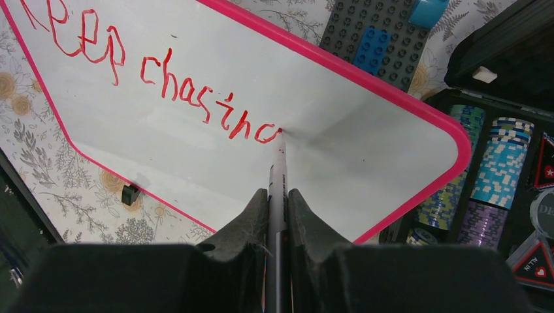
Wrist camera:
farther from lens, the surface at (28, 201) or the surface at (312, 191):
The surface at (28, 201).
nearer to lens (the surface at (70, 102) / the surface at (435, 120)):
The surface at (435, 120).
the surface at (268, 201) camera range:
0.128 m.
